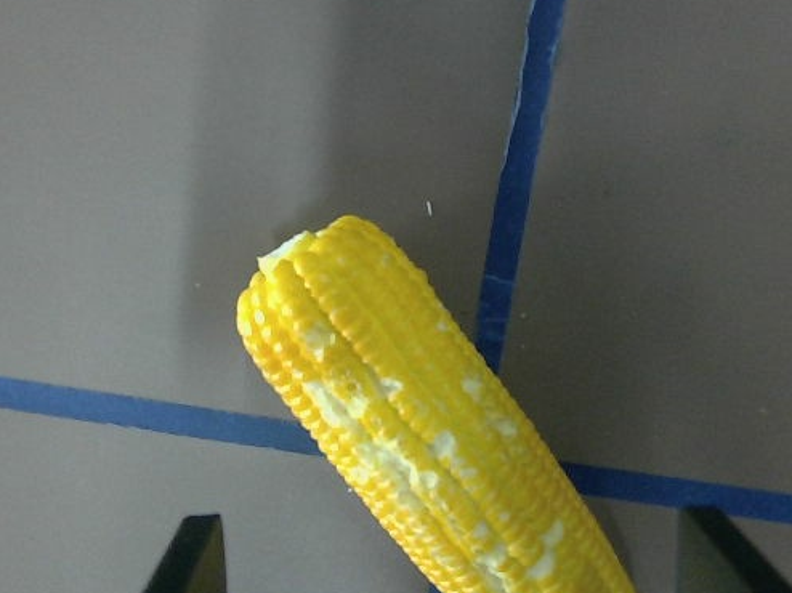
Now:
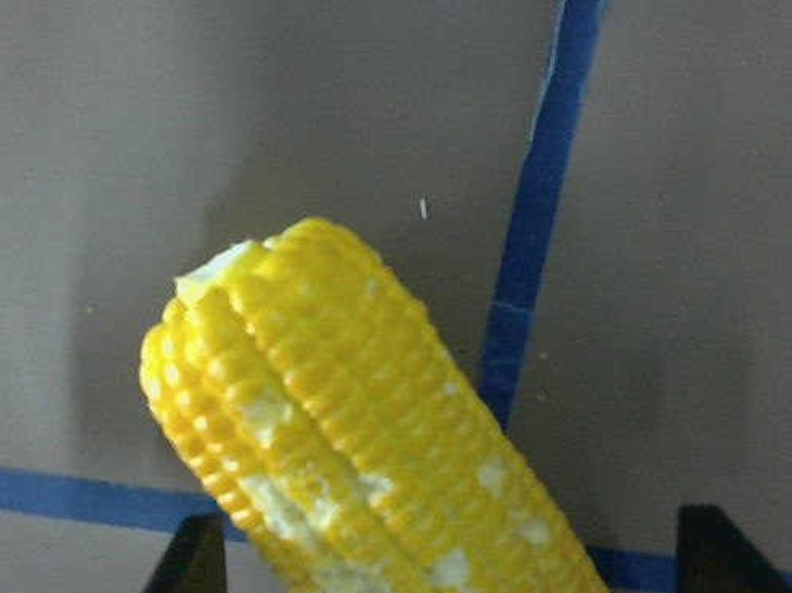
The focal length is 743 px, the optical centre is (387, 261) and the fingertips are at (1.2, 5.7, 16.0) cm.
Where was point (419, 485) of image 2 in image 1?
[420, 387]
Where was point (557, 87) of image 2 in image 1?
[523, 117]
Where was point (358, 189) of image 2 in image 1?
[381, 195]
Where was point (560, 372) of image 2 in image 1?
[537, 328]
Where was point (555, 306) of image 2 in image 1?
[531, 279]
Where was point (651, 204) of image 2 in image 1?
[600, 201]
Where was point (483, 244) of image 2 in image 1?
[474, 233]
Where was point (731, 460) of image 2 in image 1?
[677, 394]
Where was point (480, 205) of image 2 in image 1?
[470, 205]
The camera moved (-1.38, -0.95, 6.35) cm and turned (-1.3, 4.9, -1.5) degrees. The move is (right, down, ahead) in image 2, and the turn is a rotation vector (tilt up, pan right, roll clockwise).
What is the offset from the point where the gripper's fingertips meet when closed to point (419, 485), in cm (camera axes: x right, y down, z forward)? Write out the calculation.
Same point in image 1: (420, 387)
Lens distortion: small
Corrected for the turn = (420, 387) rotated by (1.3, -4.9, 1.5) degrees = (353, 370)
Parallax in y = 370 - 485 = -115 px
Pixels from centre = 370 - 261 = 109 px
Depth = (focal length · move down - pixels from centre · move ahead) / parallax = (743 · (-0.95) - 109 · 6.35) / (-115) = (-705.85 - 692.15) / (-115) = -1398 / (-115) = 12.2 cm
Right of the camera = (x - centre x) · depth / focal length = (419 - 387) · 12.2 / 743 = 0.5 cm
Down from the camera = (y - centre y) · depth / focal length = (485 - 261) · 12.2 / 743 = 3.7 cm
From the fingertips = (right, down, depth) - fingertips = (0.5, 3.7, 12.2) - (1.2, 5.7, 16.0) = (-0.7, -2.0, -3.8) cm
Between the fingers? no
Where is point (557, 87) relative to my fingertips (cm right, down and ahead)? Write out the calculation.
Same point in image 1: (523, 117)
Lens distortion: small
Corrected for the turn = (523, 117) rotated by (1.3, -4.9, 1.5) degrees = (463, 104)
Parallax in x = 463 - 557 = -94 px
Pixels from centre = 463 - 387 = 76 px
Depth = (focal length · move right - pixels from centre · move ahead) / parallax = (743 · (-1.38) - 76 · 6.35) / (-94) = (-1025.34 - 482.6) / (-94) = -1507.94 / (-94) = 16.0 cm
Right of the camera = (x - centre x) · depth / focal length = (557 - 387) · 16.0 / 743 = 3.7 cm
Down from the camera = (y - centre y) · depth / focal length = (87 - 261) · 16.0 / 743 = -3.7 cm
From the fingertips = (right, down, depth) - fingertips = (3.7, -3.7, 16.0) - (1.2, 5.7, 16.0) = (2.5, -9.4, 0.0) cm
Between the fingers? no
